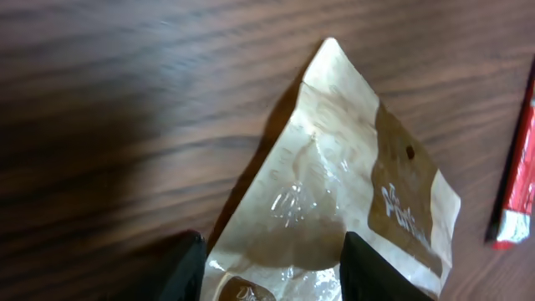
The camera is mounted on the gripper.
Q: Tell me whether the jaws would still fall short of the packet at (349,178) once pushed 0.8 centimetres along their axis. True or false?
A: true
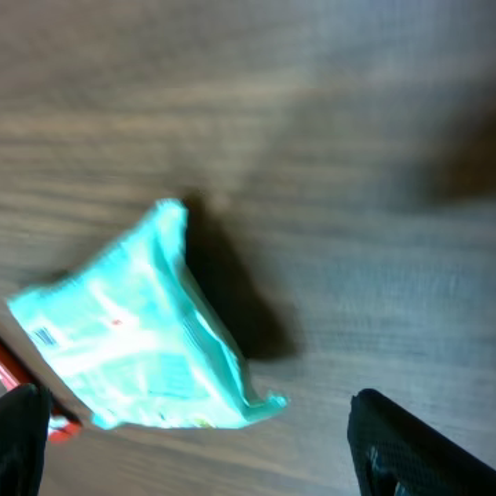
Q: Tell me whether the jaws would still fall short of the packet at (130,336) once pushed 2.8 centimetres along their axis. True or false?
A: true
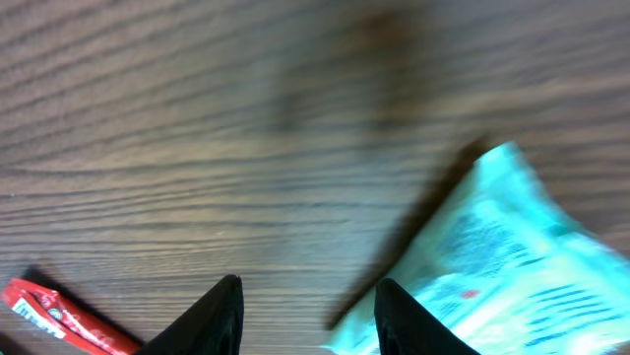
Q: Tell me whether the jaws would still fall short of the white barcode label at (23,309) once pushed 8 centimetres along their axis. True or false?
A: false
